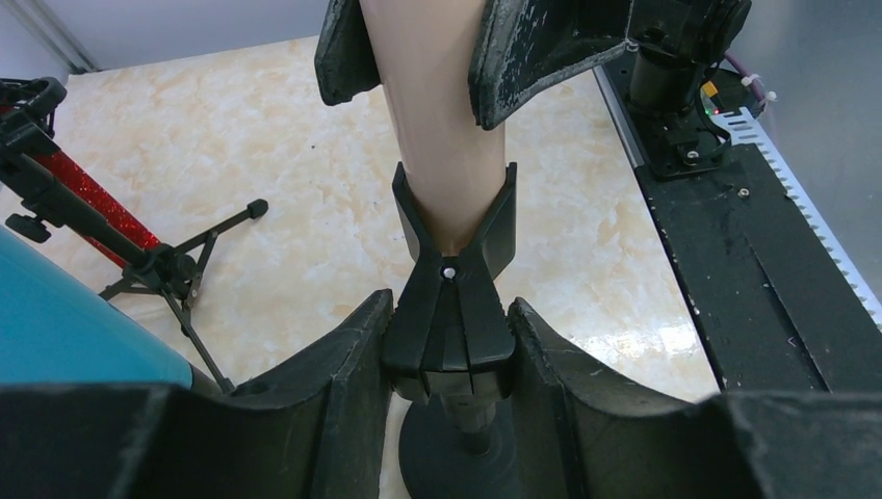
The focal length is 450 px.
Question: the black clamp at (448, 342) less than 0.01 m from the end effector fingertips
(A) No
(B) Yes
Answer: (A)

